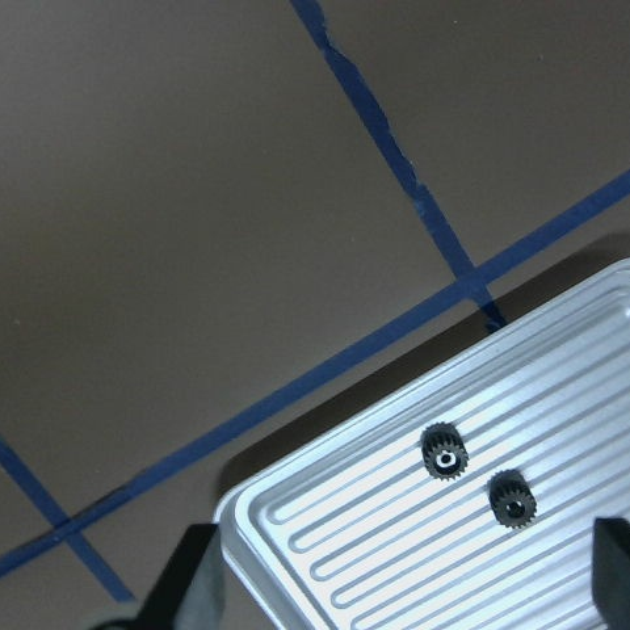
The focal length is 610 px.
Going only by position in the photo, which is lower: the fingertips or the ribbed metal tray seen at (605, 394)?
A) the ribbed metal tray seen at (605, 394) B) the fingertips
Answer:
B) the fingertips
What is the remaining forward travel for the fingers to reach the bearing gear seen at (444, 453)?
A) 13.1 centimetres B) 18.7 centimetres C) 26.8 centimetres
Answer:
A) 13.1 centimetres
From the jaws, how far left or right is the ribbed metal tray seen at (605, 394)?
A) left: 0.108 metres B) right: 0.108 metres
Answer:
B) right: 0.108 metres
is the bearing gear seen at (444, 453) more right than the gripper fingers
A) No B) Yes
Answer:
B) Yes
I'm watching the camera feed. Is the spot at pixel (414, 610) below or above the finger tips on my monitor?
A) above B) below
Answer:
B) below
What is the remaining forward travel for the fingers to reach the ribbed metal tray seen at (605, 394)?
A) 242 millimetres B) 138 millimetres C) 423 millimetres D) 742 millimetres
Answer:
B) 138 millimetres
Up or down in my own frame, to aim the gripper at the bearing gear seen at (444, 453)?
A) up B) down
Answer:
B) down
